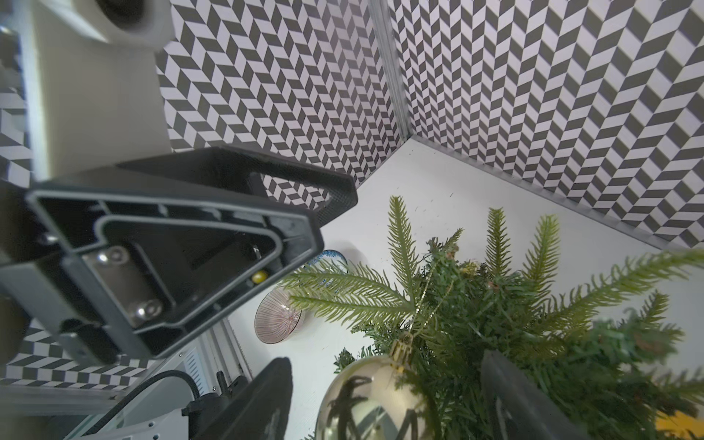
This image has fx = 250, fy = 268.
- Does the surface at (539, 179) lie beyond 22 cm of the camera? True or false?
- True.
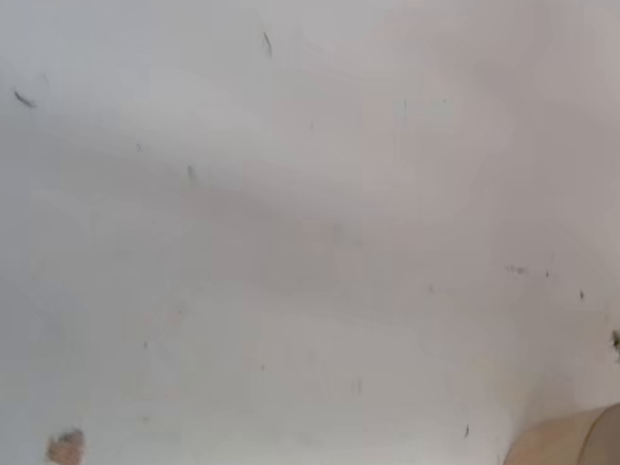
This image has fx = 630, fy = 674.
- Does the surface at (368, 96) lie beyond 20 cm of the camera? True or false?
- True.
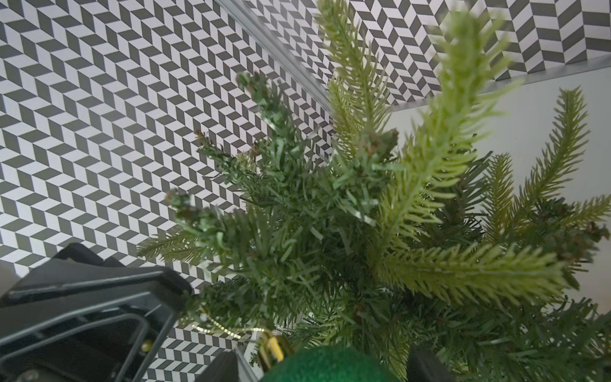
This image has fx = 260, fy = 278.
- Does the surface at (366, 61) lie beyond 20 cm of the camera? True or false?
- False.
